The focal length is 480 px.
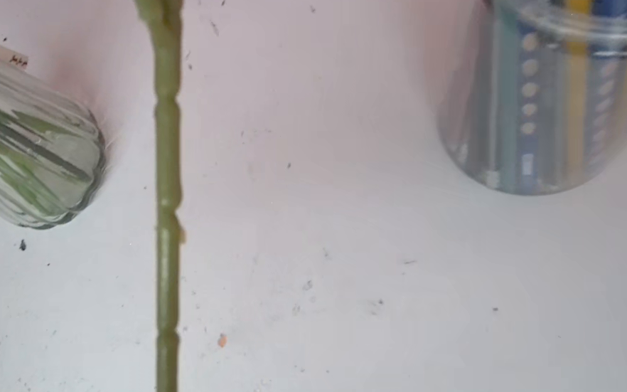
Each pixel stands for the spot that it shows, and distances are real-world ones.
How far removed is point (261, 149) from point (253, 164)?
0.039 feet

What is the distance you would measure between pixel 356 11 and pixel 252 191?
0.457 feet

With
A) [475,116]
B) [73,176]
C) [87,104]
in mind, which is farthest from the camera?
[87,104]

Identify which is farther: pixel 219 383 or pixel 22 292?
pixel 22 292

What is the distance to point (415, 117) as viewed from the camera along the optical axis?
331 millimetres

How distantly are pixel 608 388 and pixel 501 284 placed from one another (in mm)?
60

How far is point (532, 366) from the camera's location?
0.28 m

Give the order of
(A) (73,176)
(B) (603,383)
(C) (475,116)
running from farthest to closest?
1. (A) (73,176)
2. (B) (603,383)
3. (C) (475,116)

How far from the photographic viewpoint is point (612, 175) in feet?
1.01

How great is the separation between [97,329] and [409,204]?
0.739 feet

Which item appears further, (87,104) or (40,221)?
(87,104)

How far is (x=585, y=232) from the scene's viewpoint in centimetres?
30.0

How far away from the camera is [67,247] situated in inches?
13.38

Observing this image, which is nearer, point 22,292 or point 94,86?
point 22,292

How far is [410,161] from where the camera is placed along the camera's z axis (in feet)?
1.06

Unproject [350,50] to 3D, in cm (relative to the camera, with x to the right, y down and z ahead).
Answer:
(2.1, -9.4, 35.0)

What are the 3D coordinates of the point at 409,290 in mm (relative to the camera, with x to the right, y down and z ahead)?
(51, 51, 302)

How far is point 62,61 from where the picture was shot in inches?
15.46

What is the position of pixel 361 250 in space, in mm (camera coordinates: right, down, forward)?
(25, 31, 312)

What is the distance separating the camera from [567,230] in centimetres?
30.2

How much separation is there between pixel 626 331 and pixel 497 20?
0.589 ft

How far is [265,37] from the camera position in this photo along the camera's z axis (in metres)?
0.36

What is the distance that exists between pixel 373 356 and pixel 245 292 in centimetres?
8.3
